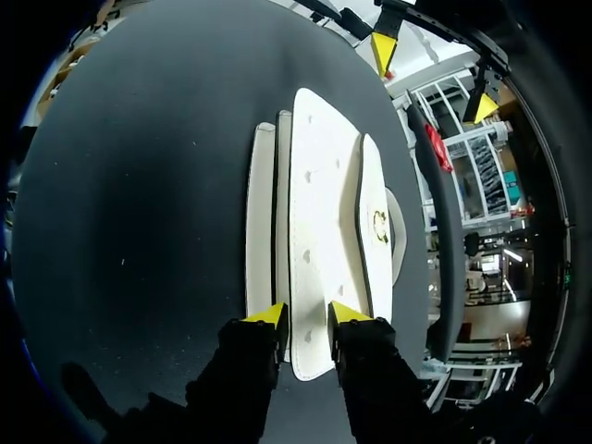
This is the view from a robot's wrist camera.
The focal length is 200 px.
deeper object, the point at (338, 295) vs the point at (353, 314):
The point at (338, 295).
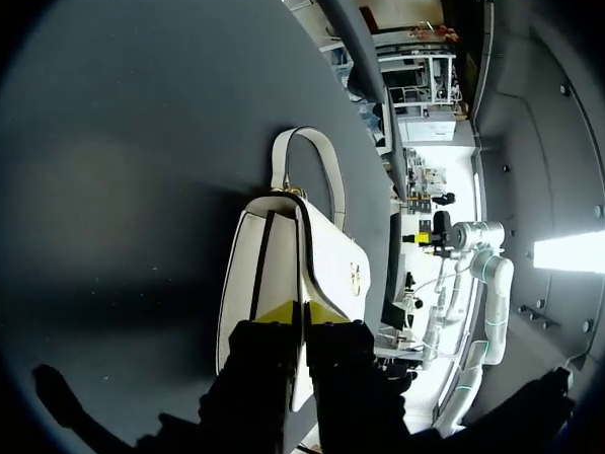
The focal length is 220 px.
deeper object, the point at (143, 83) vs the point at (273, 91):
The point at (273, 91).
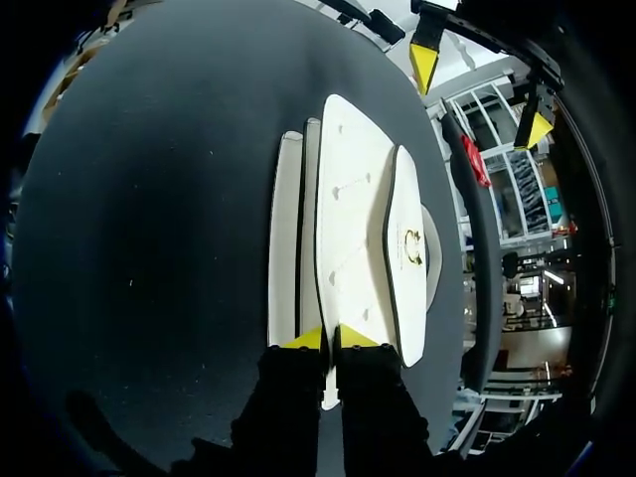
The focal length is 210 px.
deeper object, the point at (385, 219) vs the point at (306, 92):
The point at (306, 92).
